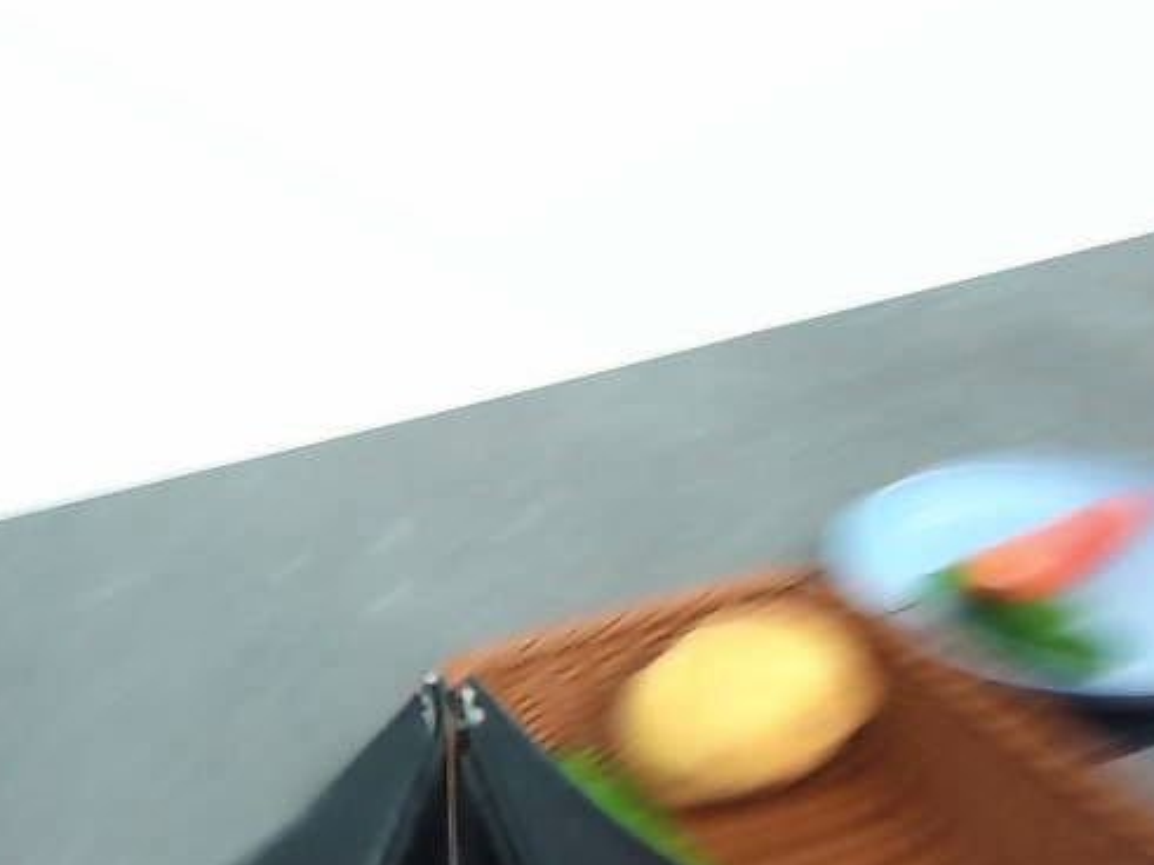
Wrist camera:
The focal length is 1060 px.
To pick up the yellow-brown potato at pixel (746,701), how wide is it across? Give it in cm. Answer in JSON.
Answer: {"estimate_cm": 6.4}
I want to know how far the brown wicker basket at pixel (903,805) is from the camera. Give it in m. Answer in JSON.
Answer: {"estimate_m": 0.391}
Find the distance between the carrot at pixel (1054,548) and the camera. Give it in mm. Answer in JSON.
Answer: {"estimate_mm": 512}
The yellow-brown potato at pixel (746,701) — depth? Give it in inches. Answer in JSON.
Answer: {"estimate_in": 14.9}
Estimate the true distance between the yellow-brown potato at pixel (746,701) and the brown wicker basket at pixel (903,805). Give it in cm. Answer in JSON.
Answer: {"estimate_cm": 7.3}
